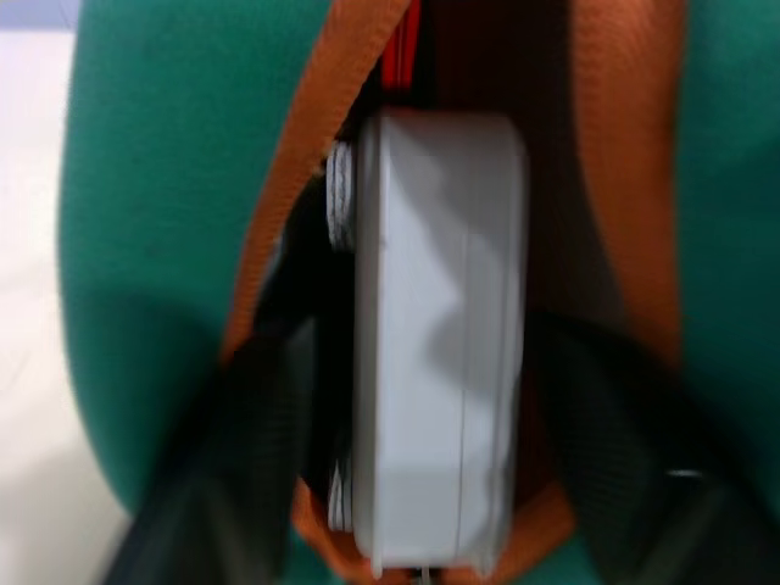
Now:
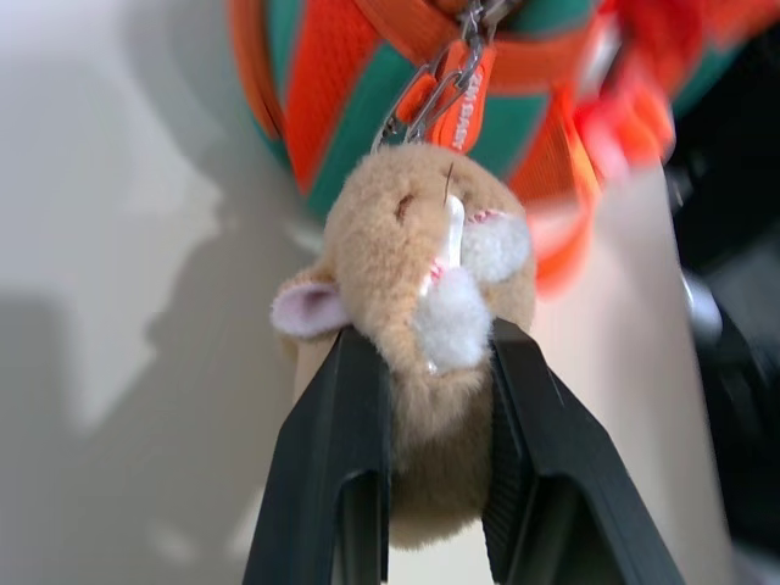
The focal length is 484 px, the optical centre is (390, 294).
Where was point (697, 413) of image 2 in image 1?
out of view
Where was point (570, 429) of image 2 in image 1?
on the gripper
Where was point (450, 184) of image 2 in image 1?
out of view
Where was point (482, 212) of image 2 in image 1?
out of view
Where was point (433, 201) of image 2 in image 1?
out of view
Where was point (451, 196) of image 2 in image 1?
out of view
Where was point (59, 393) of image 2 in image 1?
out of view
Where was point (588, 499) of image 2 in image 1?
on the gripper
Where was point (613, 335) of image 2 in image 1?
out of view
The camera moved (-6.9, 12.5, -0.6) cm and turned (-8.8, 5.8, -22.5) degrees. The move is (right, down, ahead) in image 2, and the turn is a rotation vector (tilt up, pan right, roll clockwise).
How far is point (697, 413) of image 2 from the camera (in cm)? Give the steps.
Match in image 1: out of view, so can't triangulate
Depth by eye ≈ 21.0 cm
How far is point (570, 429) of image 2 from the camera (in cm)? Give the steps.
Match in image 1: it moves with the camera, so can't triangulate
Depth by eye ≈ 6.4 cm
